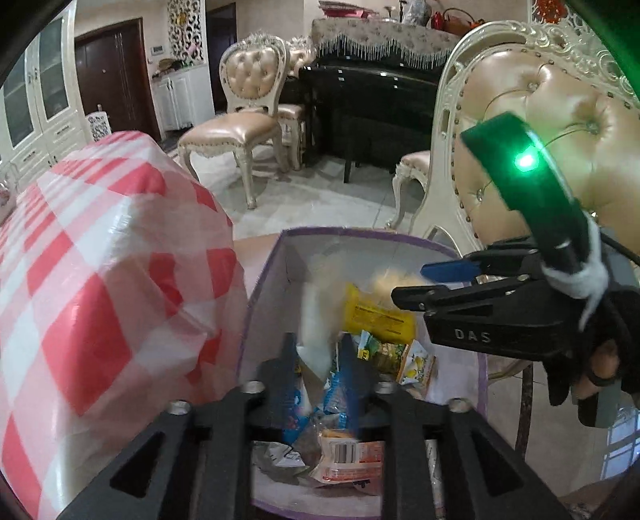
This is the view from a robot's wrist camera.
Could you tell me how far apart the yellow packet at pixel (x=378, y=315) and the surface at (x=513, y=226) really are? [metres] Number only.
0.247
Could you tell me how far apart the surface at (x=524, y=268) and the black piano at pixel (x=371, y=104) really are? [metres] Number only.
1.610
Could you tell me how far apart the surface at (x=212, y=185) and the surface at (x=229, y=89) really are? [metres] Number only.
0.723
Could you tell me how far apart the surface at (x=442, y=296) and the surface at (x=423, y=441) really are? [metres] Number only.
0.098
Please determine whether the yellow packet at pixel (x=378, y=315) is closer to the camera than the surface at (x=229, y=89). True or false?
true
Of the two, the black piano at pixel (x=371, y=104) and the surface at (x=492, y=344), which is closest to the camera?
surface at (x=492, y=344)
